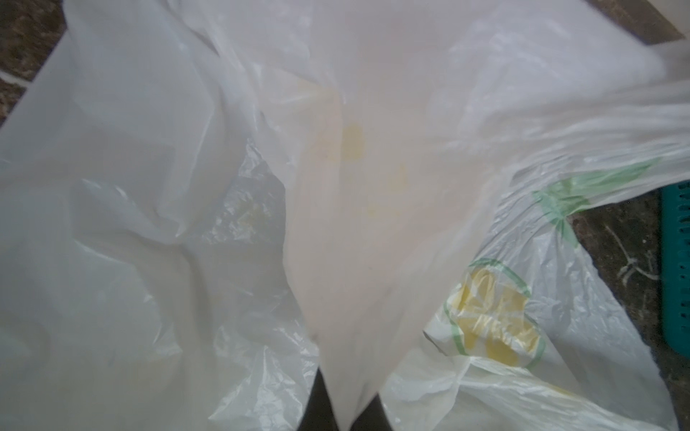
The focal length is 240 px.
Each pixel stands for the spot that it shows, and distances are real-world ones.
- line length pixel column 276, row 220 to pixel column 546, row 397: 19.8 centimetres.
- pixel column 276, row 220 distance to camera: 15.1 centimetres.
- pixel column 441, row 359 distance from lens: 15.1 centimetres.
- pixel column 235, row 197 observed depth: 14.7 centimetres.
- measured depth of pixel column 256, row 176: 14.7 centimetres.
